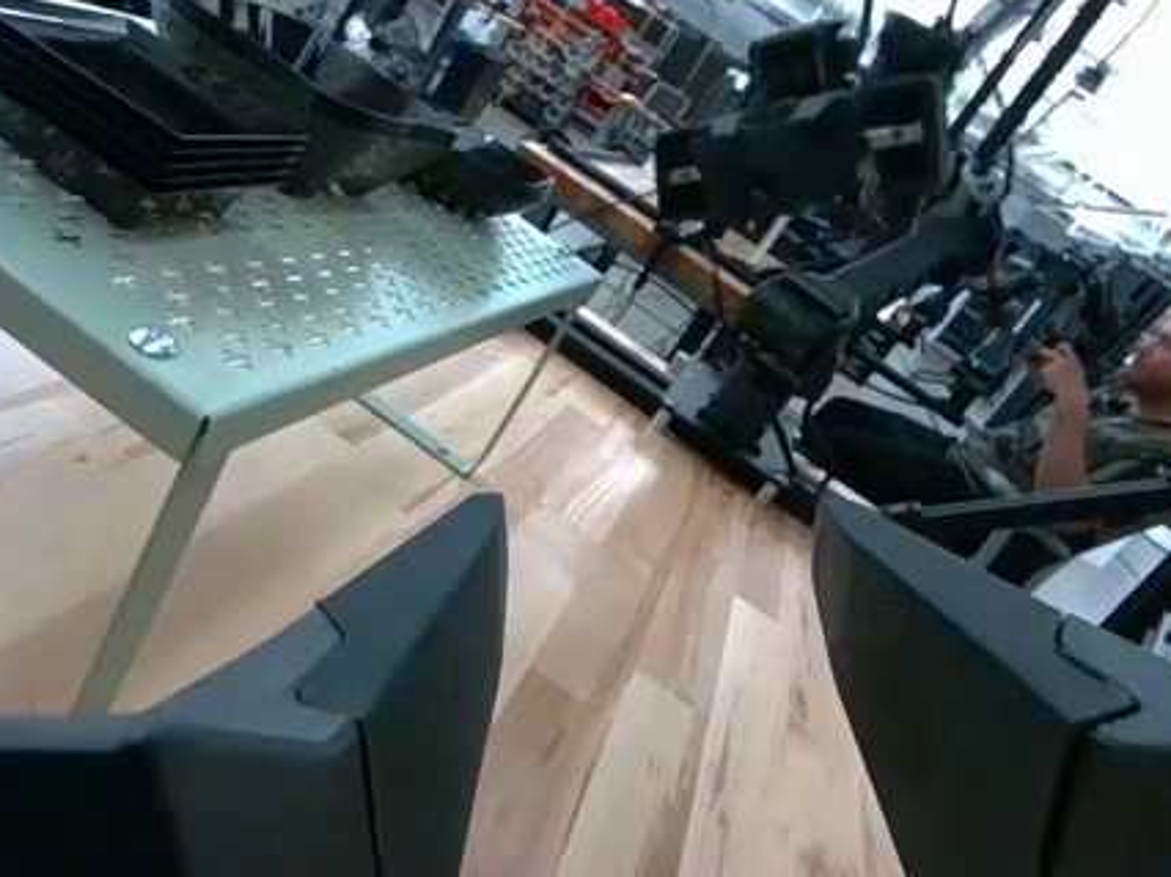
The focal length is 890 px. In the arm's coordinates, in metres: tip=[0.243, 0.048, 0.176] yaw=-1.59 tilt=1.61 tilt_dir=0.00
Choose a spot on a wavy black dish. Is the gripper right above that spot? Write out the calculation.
Wavy black dish: pixel (375, 147)
Where the gripper would land: below the image
Offset right in the image ≈ -0.098 m
Offset up in the image ≈ 0.236 m
Image right, in the arm's axes = (cos(yaw), sin(yaw)) = (cos(-1.59), sin(-1.59)) = (-0.019, -1.000)
Image up, in the arm's axes = (-sin(yaw), cos(yaw)) = (1.000, -0.019)
Move = offset right × image right + offset up × image up = -0.098 × (-0.019, -1.000) + 0.236 × (1.000, -0.019) = (0.238, 0.094) m
New position = tip + move = (0.243, 0.048) + (0.238, 0.094) = (0.481, 0.142) m
Distance to move = √(0.238² + 0.094²) = 0.256 m
Lined up (within 0.02 m)? 0.256 ≥ 0.02, so no
